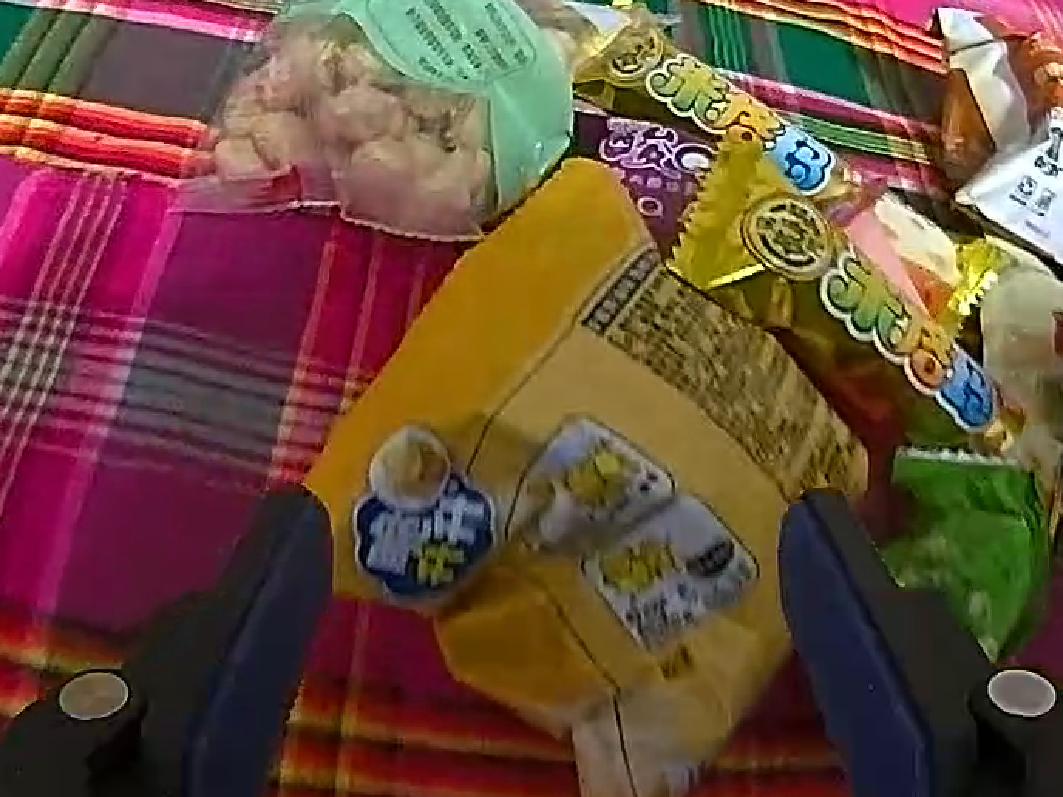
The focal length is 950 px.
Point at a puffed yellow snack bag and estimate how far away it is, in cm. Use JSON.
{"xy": [573, 459], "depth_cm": 13.8}
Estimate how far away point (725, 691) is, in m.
0.135
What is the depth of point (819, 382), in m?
0.188
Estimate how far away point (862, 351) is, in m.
0.179
